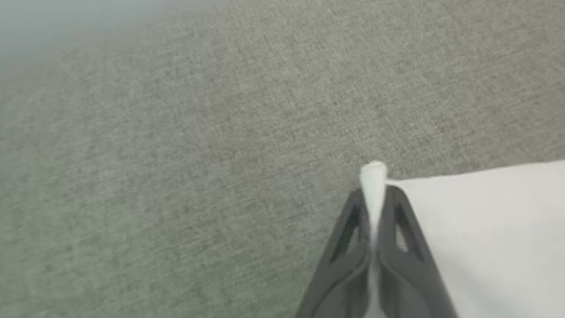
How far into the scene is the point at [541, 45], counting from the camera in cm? 12 centimeters
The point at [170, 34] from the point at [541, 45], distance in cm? 12 centimeters
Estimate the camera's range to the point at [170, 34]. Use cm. 15 centimeters
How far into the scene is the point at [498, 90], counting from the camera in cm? 12 centimeters
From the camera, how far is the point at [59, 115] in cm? 13 centimeters
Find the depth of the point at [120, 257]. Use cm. 10 centimeters
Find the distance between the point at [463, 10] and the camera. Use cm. 14 centimeters
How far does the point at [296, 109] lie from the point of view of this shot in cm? 12 centimeters
